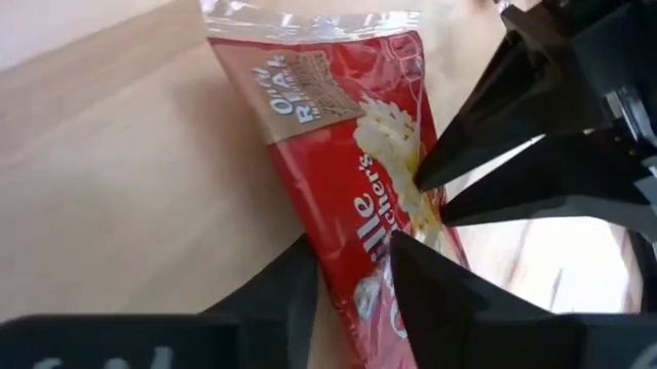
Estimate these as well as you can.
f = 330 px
Tell me how much farther the gripper must advance to line up with the popcorn bag @ <324, 73>. Answer: Around 0.020 metres
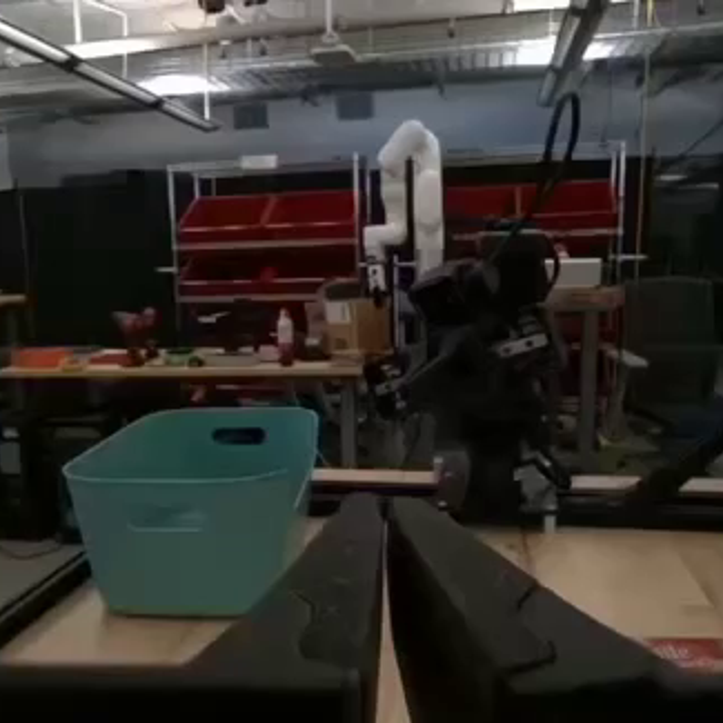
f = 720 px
Tell me how much farther the gripper must advance to line up with the basket @ <185, 488>. Answer: Around 0.358 metres
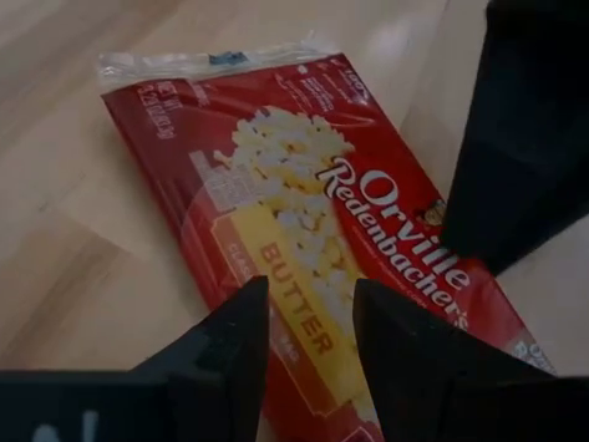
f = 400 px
Tell me how much farther the gripper must advance to line up with the popcorn bag @ <300, 203>. Answer: Around 0.028 metres
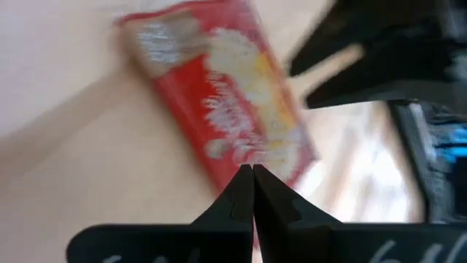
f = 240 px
Tell me how much farther the gripper must advance to line up with the popcorn bag @ <198, 46>. Answer: Around 0.060 metres
